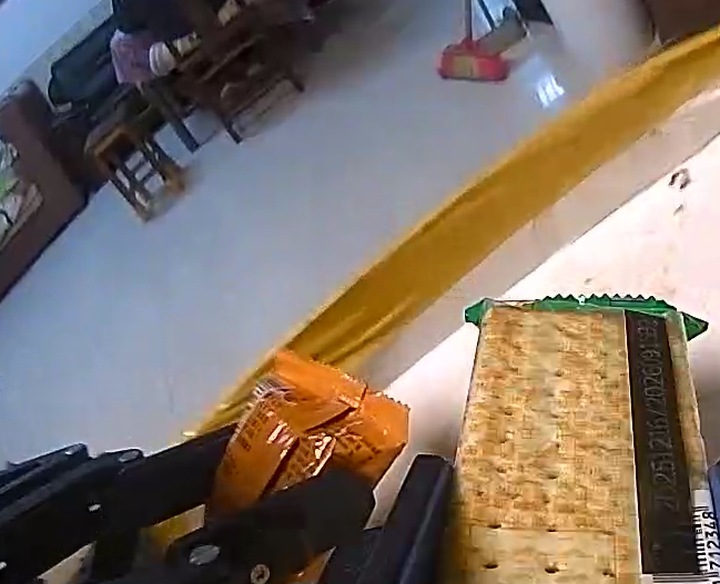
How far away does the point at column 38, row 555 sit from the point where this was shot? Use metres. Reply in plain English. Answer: In this image, the depth of the point at column 38, row 555 is roughly 0.165 metres.
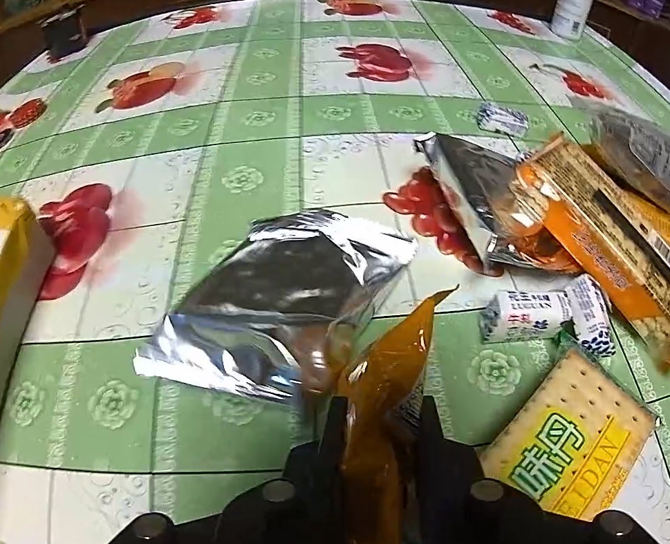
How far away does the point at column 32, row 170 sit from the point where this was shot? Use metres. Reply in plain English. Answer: In this image, the depth of the point at column 32, row 170 is roughly 0.253 metres.
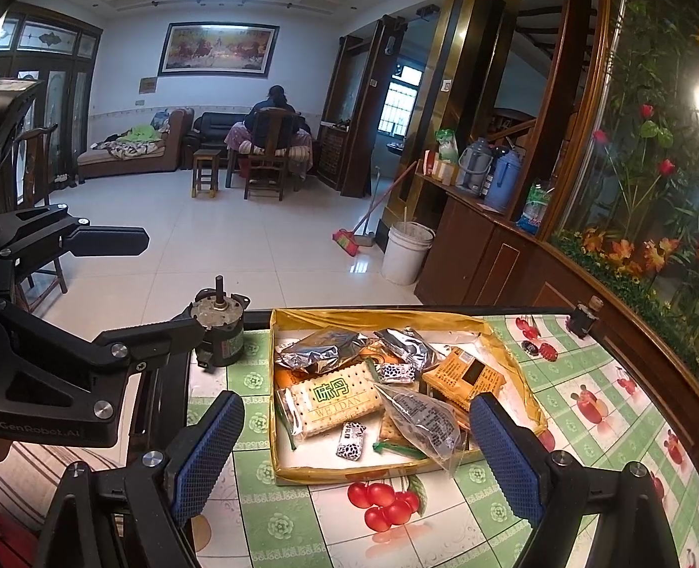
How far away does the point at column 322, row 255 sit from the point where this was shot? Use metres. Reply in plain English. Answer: In this image, the depth of the point at column 322, row 255 is roughly 2.283 metres.
